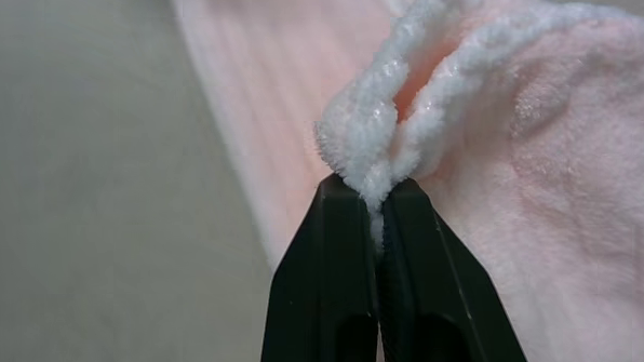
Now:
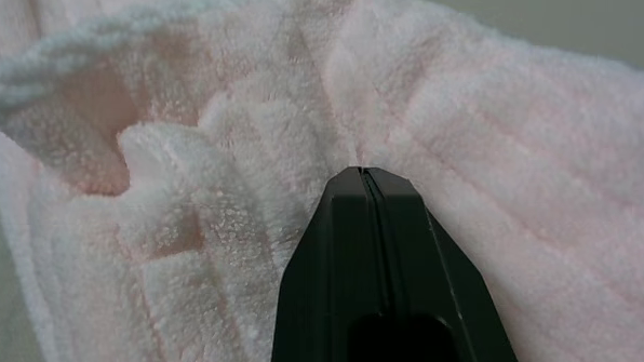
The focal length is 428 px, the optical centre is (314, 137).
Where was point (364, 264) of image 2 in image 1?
on the gripper
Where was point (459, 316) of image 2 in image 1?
on the gripper
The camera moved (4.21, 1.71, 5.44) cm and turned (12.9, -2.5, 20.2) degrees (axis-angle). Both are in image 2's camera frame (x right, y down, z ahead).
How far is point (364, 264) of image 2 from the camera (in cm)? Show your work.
Same point in image 1: it moves with the camera, so can't triangulate
Estimated depth ≈ 6.4 cm
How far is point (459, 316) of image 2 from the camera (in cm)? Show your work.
Same point in image 1: it moves with the camera, so can't triangulate
Estimated depth ≈ 6.0 cm
